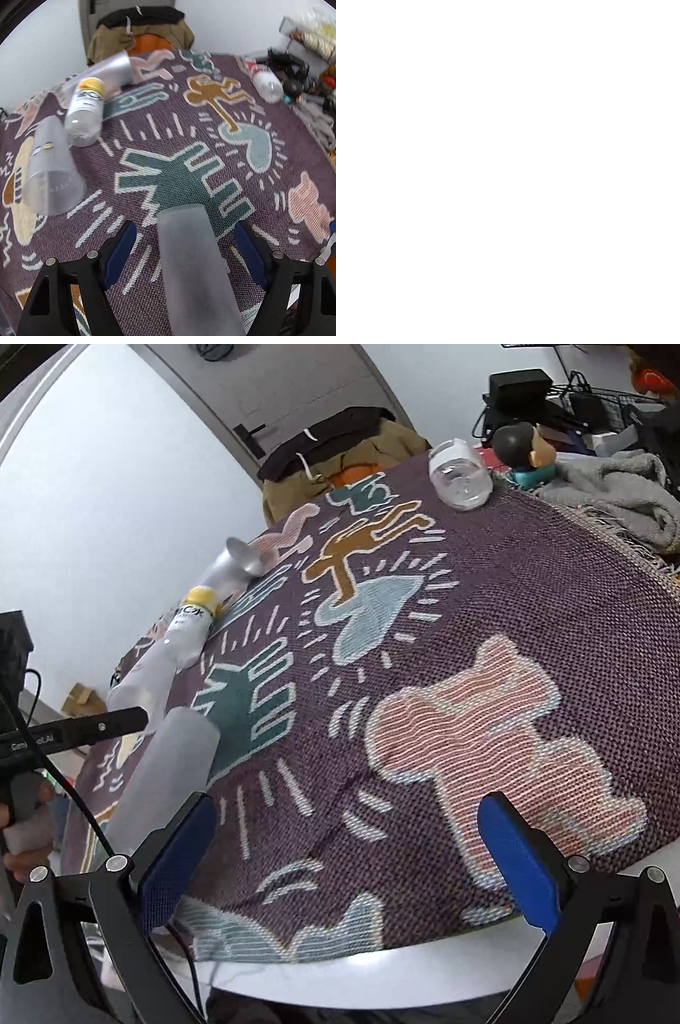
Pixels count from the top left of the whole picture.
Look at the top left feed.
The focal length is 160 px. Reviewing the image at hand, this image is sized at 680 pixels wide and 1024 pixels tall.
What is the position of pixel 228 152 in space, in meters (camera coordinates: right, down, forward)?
(0.098, -0.026, 0.244)

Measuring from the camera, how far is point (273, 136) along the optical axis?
0.270 metres

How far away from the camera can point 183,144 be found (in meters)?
0.247

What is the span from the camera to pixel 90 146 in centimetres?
24.0

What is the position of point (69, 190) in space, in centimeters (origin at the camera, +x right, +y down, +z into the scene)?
(-12.2, 2.5, 16.7)

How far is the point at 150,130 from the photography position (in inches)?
10.20

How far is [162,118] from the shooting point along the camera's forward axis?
27.4 cm

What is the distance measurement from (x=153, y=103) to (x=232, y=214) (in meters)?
0.243

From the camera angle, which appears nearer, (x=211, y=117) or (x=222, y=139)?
(x=222, y=139)

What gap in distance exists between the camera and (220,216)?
194mm

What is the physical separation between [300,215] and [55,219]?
15.44 inches

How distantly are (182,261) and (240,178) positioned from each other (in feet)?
0.512

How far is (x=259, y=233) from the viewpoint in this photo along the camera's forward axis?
0.596 feet

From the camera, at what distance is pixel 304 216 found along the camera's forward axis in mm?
190

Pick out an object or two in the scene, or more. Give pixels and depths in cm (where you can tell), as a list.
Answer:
- patterned purple cloth [273, 124]: 29.0 cm
- tall frosted grey cup [196, 269]
- clear cup [51, 175]
- clear jar [266, 83]
- yellow-capped bottle [86, 114]: 20.5 cm
- silver tumbler [110, 70]: 26.1 cm

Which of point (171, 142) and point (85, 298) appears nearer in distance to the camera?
point (85, 298)

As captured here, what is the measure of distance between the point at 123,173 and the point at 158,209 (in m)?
0.071
